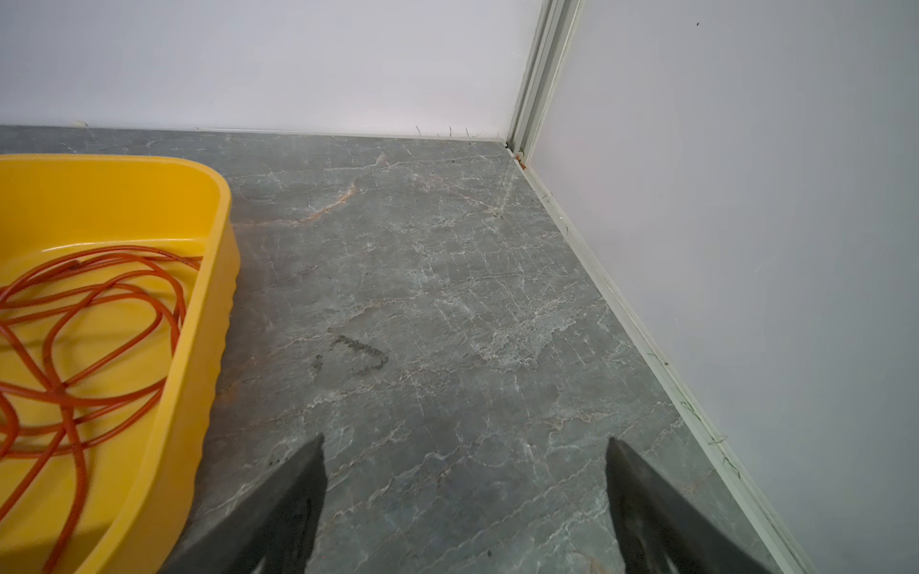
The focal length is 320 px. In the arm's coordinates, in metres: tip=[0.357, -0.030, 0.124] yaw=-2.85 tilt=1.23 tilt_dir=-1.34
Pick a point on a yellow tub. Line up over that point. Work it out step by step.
Yellow tub: at (164, 204)
Where the gripper would land: (430, 526)
Offset right in the image ≈ -0.209 m
Offset up in the image ≈ 0.171 m
Image right, in the arm's axes = (cos(yaw), sin(yaw)) = (cos(-2.85), sin(-2.85)) = (-0.958, -0.287)
Image up, in the arm's axes = (-sin(yaw), cos(yaw)) = (0.287, -0.958)
Move = offset right * image right + offset up * image up = -0.209 * (-0.958, -0.287) + 0.171 * (0.287, -0.958) = (0.249, -0.104) m
Goal = tip + move = (0.357, -0.030) + (0.249, -0.104) = (0.606, -0.134) m
Length of the move = sqrt(0.249^2 + (-0.104)^2) = 0.270 m
Already lined up (within 0.02 m)? 0.270 >= 0.02, so no
